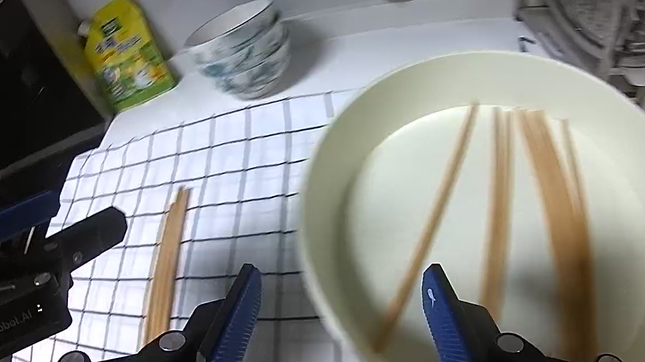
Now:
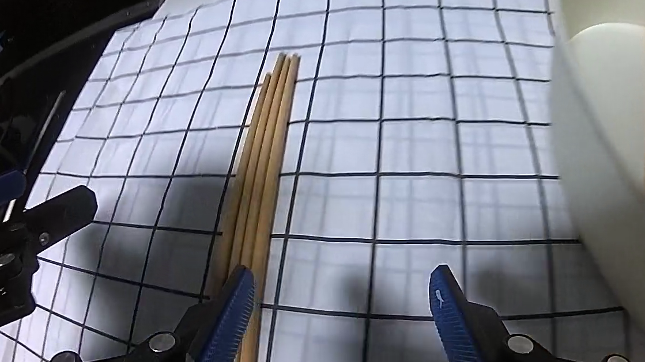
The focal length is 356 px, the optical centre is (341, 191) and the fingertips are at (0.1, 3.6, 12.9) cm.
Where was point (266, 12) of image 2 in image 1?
[172, 149]
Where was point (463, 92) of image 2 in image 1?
[291, 209]
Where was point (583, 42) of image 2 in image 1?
[387, 146]
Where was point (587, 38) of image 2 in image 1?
[393, 140]
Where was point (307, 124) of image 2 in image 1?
[192, 243]
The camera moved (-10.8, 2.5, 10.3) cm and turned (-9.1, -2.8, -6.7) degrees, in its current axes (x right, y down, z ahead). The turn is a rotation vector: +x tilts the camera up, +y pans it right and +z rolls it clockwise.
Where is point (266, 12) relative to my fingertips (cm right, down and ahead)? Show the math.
Same point in image 1: (172, 149)
Lens distortion: too large to triangulate
Depth by eye: about 28.4 cm
Right of the camera: about -6.8 cm
Down from the camera: about -16.1 cm
Offset = (right, down, depth) - fingertips = (-6.8, -16.1, 28.4) - (0.1, 3.6, 12.9) = (-6.9, -19.7, 15.5) cm
Would closing now pinch that exact spot? no
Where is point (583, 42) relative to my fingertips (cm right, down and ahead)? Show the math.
Same point in image 1: (387, 146)
Lens distortion: too large to triangulate
Depth by eye: about 19.0 cm
Right of the camera: about 17.0 cm
Down from the camera: about -10.5 cm
Offset = (right, down, depth) - fingertips = (17.0, -10.5, 19.0) - (0.1, 3.6, 12.9) = (16.9, -14.1, 6.1) cm
Would closing now pinch that exact spot? no
